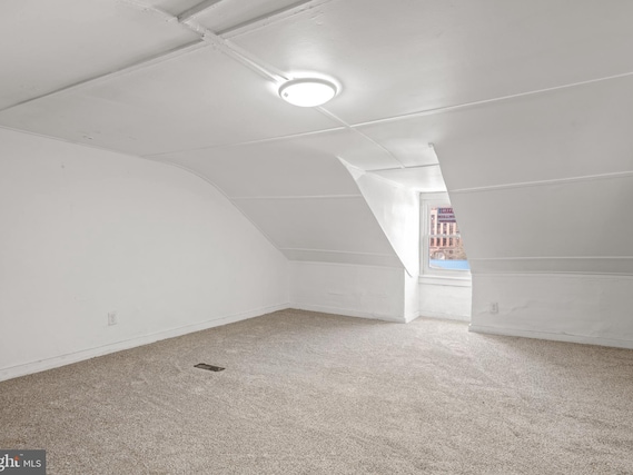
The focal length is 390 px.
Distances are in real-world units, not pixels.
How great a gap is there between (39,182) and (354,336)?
3478 mm

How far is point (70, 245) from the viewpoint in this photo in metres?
3.58

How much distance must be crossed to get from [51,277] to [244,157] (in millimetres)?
2035

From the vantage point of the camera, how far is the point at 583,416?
8.33ft

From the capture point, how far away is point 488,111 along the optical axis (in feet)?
8.15

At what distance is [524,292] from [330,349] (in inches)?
95.8

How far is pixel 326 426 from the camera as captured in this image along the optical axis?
2417 mm

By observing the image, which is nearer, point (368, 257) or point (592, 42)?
point (592, 42)

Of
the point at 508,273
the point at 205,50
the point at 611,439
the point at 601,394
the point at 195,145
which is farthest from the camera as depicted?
the point at 508,273

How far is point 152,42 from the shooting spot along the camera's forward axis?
1.79 meters

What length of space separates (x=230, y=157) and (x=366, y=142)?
1475 mm

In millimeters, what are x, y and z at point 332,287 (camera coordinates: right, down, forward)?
(242, 762, 5867)

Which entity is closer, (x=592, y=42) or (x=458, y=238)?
(x=592, y=42)

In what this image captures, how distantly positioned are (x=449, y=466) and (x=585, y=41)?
6.97 ft

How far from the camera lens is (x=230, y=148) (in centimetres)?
369

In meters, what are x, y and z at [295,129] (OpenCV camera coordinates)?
(-0.16, -0.84, 3.03)

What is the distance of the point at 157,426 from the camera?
242 cm

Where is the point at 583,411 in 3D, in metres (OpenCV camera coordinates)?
(1.84, 1.20, 2.62)

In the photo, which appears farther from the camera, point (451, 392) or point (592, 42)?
point (451, 392)

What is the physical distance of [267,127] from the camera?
118 inches

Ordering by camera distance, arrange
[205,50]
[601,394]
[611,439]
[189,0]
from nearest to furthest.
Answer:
[189,0] < [205,50] < [611,439] < [601,394]

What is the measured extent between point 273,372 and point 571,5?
3.13m

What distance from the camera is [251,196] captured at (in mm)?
4957
